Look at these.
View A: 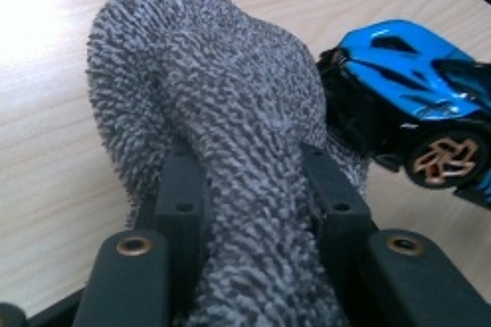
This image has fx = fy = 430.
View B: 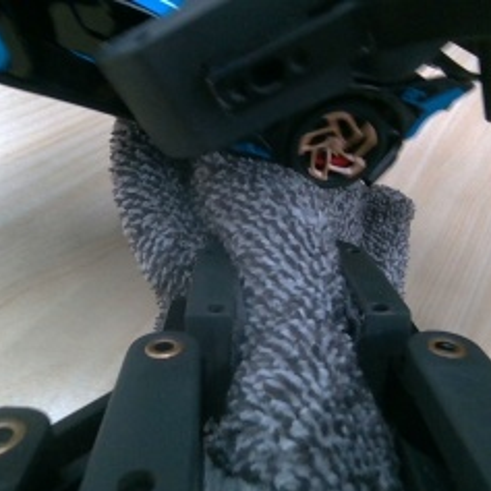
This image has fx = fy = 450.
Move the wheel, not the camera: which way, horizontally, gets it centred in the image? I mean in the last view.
left
